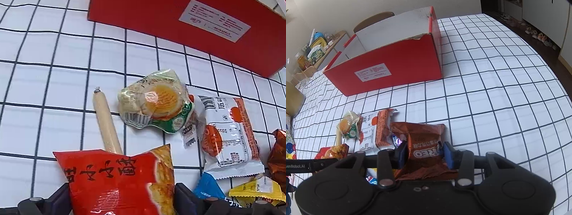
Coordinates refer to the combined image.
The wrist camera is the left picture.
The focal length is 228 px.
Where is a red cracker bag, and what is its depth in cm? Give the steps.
Pixel: (120, 195)
Opposite edges: (71, 205), (173, 192)
Span in pixels = √((173 − 71)² + (205 − 192)²) = 103 px
Physical span ≈ 6.1 cm
Distance from the camera = focal length × physical span ÷ span in pixels = 228 × 6.1 ÷ 103 = 13.5 cm
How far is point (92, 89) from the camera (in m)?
0.214
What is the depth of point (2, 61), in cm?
20.1
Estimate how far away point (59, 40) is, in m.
0.226
